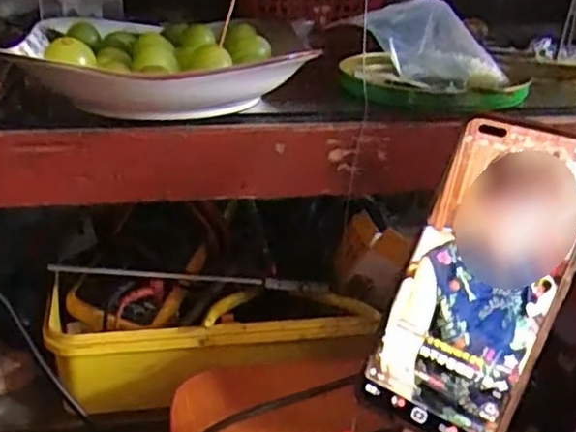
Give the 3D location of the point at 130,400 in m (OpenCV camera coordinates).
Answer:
(-0.124, 0.145, 0.509)

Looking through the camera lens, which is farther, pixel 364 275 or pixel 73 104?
pixel 364 275

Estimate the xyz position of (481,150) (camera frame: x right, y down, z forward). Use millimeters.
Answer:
(100, -34, 360)

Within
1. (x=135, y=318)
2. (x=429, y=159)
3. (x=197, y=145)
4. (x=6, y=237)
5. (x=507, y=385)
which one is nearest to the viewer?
(x=507, y=385)

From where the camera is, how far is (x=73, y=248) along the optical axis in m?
0.601

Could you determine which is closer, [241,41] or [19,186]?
[19,186]

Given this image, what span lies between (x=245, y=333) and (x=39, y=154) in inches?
8.13

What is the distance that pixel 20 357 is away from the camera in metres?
0.508

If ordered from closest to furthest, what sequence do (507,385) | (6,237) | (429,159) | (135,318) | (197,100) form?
1. (507,385)
2. (197,100)
3. (429,159)
4. (135,318)
5. (6,237)

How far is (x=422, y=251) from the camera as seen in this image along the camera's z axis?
36.4 cm

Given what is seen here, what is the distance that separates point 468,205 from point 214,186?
0.515ft

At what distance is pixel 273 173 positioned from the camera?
437 mm

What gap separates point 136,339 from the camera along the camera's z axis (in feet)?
1.551

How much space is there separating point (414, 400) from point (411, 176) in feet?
0.597

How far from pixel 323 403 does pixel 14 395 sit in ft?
0.877

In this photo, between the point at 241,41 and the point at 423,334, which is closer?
the point at 423,334

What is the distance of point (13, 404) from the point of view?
1.674 ft

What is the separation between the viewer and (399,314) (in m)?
0.359

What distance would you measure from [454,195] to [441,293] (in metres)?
0.053

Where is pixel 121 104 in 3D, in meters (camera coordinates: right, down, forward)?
(-0.097, -0.065, 0.379)

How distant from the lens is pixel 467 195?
359 mm

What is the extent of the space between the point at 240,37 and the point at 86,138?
15.4 centimetres

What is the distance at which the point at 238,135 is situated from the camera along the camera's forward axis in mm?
424
